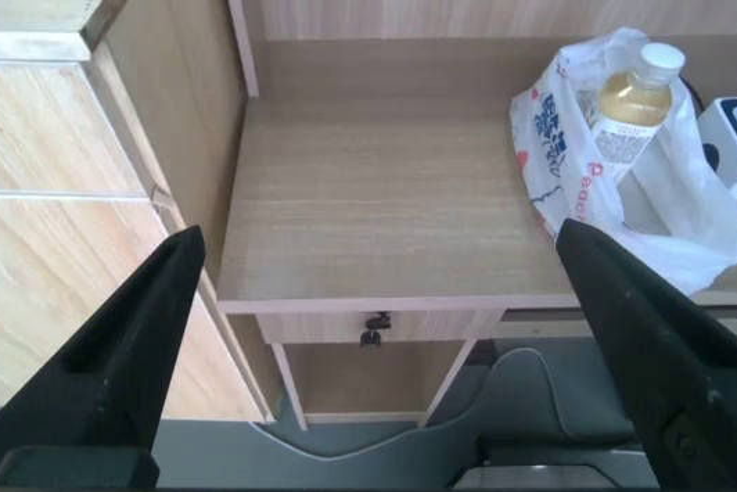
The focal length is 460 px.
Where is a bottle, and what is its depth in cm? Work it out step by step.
Position in the image: (633, 103)
Edges: (604, 87), (660, 124)
Size in the image = √((660 - 604)² + (124 - 87)²) = 67 px
Physical size ≈ 6.2 cm
Distance from the camera = focal length · physical size / size in the image = 460 · 6.2 / 67 = 42.6 cm
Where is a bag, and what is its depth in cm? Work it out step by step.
Position in the image: (676, 221)
Edges: (539, 213), (698, 137)
Size in the image = √((698 - 539)² + (213 - 137)²) = 176 px
Physical size ≈ 20.3 cm
Distance from the camera = focal length · physical size / size in the image = 460 · 20.3 / 176 = 53.1 cm
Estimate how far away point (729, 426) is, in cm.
7.1
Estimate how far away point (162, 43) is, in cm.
39.2
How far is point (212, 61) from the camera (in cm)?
52.5
